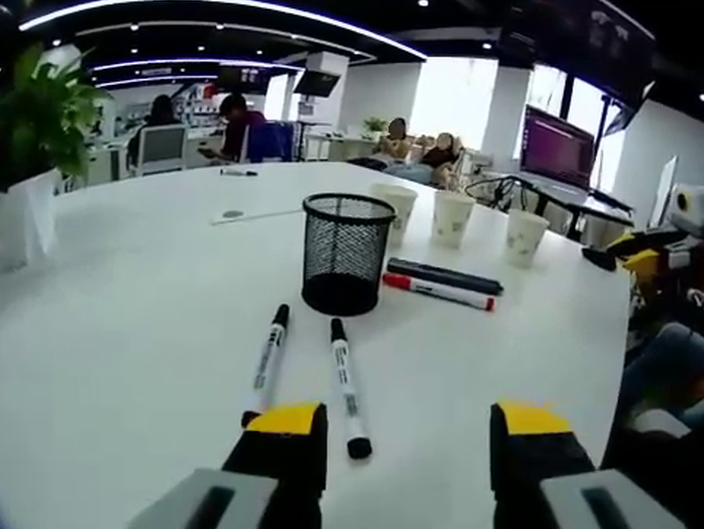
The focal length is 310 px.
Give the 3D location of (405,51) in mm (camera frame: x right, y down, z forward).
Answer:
(834, -4041, 4791)

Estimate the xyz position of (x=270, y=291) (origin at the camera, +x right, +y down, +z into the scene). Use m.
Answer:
(-0.087, 0.028, 0.321)

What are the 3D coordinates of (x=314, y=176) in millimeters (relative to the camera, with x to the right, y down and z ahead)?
(-123, -278, 948)

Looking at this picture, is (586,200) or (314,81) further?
(314,81)

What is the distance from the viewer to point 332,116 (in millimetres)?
5776

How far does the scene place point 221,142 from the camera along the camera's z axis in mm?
2632

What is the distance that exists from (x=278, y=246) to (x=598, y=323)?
0.458 m

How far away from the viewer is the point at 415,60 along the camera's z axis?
4879mm

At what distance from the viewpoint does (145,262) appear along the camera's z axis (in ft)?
1.133

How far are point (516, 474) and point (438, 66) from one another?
6078 millimetres

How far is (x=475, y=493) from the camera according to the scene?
13.4 centimetres

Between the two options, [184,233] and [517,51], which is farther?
[517,51]

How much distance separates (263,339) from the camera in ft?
0.826

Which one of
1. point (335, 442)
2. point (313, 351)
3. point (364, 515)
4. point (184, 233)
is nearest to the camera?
point (364, 515)

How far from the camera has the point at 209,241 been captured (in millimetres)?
421

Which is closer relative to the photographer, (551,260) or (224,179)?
(551,260)

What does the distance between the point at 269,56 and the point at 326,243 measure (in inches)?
288.04

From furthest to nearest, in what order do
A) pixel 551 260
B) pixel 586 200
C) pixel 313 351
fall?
pixel 586 200 > pixel 551 260 > pixel 313 351

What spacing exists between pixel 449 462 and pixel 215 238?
0.413 metres

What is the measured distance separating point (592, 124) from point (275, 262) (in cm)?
441.8

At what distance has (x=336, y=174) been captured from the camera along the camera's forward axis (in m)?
1.009

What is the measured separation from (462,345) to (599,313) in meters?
0.259

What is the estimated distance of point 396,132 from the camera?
3.527 metres
